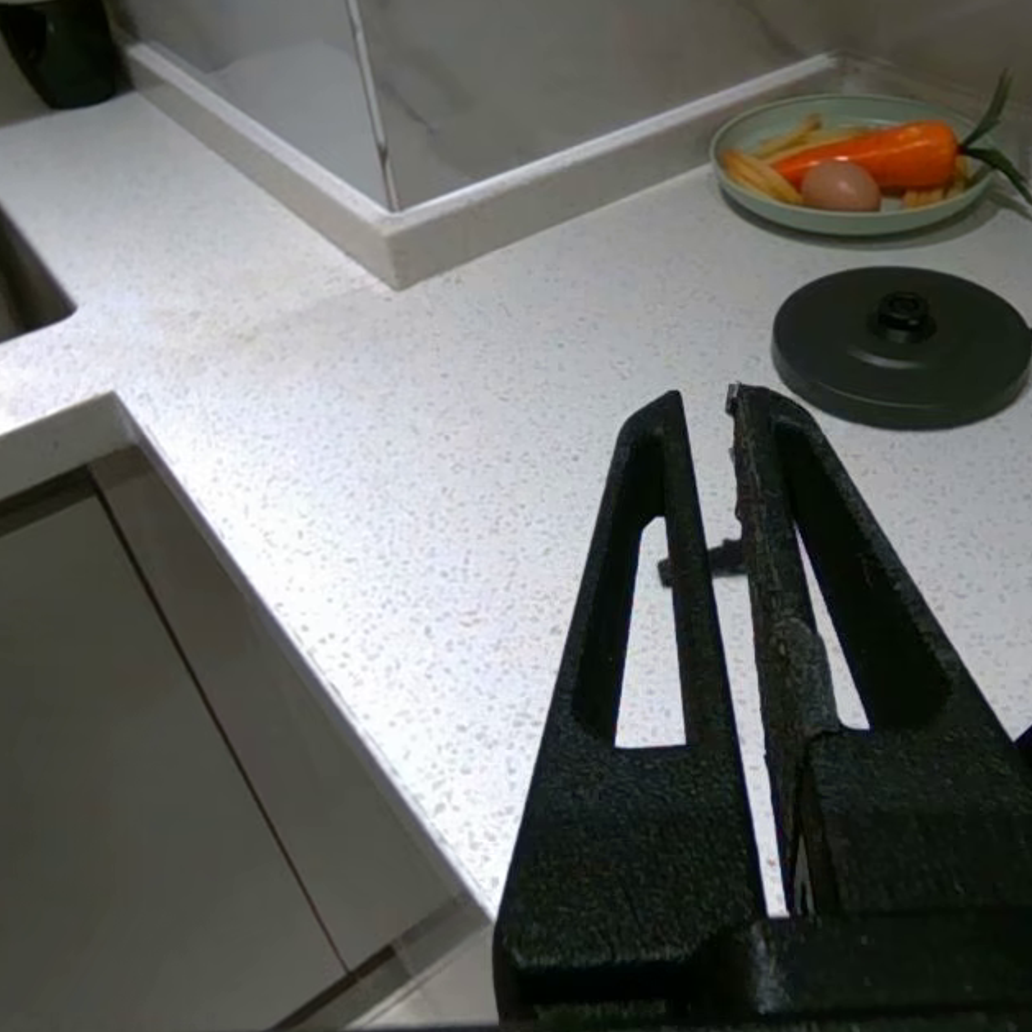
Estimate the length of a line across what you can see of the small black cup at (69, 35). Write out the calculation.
Physical size ≈ 8.6 cm
Endpoints: (12, 53), (108, 24)
Apparent size = sqrt((108 - 12)^2 + (53 - 24)^2) = 100 px
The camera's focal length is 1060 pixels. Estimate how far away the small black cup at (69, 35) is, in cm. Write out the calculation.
Depth = focal length * physical size / apparent size = 1060 * 8.6 / 100 = 91.2 cm
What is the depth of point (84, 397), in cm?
60.6
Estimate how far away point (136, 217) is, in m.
0.778
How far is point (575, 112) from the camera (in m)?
0.718
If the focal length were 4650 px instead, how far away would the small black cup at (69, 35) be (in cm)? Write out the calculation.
Depth = focal length * physical size / apparent size = 4650 * 8.6 / 100 = 399.9 cm
